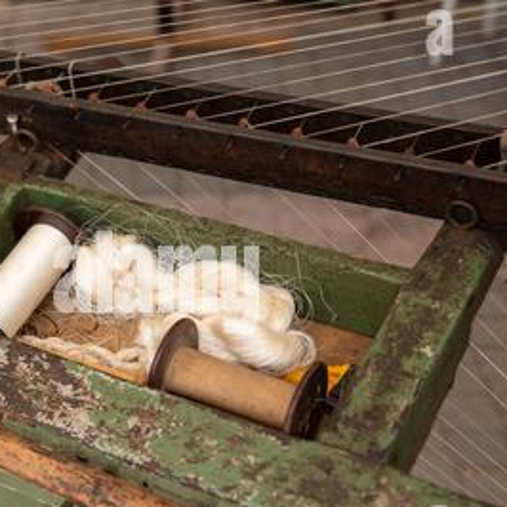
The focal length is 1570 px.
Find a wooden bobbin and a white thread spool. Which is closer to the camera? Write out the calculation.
Wooden bobbin: at (237, 385), depth ≈ 104.2 cm
White thread spool: at (21, 273), depth ≈ 116.2 cm
Comparison: 104.2 < 116.2
Closer to the camera: wooden bobbin
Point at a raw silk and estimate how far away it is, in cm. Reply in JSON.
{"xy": [187, 296], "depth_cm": 115.1}
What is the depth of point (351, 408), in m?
1.021
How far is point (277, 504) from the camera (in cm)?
96.8
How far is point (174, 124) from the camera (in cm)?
121.4
